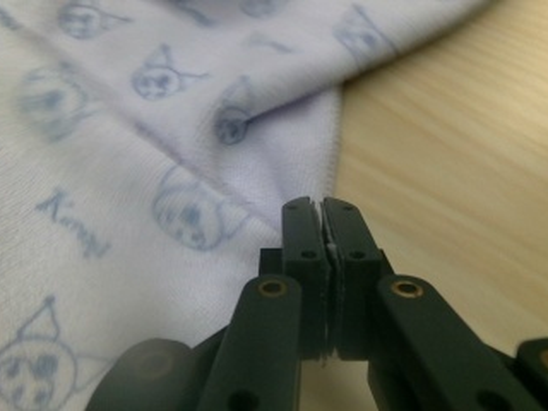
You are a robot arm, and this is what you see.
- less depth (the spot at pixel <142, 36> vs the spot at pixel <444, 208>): The spot at pixel <444, 208>.
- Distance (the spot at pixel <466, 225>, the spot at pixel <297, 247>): 69 millimeters.
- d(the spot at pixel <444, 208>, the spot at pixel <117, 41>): 140 millimeters.
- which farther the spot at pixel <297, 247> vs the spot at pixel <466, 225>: The spot at pixel <466, 225>.
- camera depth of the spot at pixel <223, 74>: 135 millimeters.
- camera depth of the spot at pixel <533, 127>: 136 millimeters.
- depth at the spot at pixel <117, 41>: 151 millimeters.
